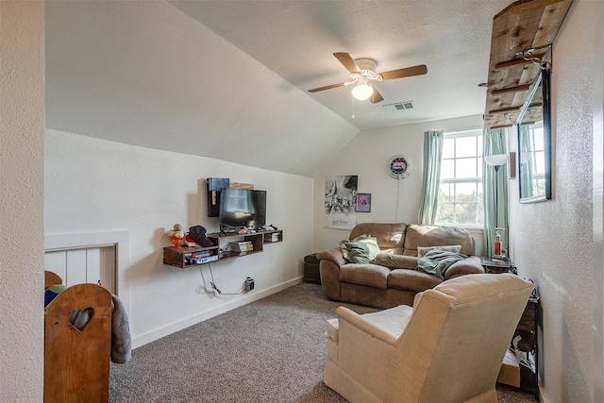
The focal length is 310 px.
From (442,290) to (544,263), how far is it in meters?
1.04

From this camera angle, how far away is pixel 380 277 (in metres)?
3.78

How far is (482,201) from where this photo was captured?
14.3 ft

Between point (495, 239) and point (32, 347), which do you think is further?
point (495, 239)

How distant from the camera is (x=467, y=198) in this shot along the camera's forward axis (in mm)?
4539

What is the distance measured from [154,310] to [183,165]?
4.81 feet

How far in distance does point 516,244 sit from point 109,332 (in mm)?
3823

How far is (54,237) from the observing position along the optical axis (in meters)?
2.30

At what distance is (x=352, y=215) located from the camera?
17.3 ft

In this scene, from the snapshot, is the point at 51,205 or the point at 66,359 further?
the point at 51,205

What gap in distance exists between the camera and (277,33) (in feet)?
7.59

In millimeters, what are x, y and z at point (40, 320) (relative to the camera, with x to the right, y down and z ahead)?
(-811, 368, 952)

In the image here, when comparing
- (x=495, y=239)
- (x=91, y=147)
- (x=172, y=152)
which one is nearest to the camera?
(x=91, y=147)

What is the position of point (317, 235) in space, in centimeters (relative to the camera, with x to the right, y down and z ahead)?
(28, 62, 561)

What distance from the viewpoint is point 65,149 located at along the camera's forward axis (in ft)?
7.77

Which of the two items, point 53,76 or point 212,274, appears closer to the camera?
point 53,76

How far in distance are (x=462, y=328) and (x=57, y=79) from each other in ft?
9.33

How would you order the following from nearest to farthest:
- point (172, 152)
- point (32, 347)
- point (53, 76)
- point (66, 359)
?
point (32, 347)
point (66, 359)
point (53, 76)
point (172, 152)

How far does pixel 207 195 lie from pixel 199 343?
153cm

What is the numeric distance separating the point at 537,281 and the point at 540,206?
0.57m

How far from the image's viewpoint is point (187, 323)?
3.24m

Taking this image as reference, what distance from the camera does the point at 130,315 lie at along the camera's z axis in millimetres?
2762

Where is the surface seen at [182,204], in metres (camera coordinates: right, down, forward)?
(-1.26, 0.03, 3.25)
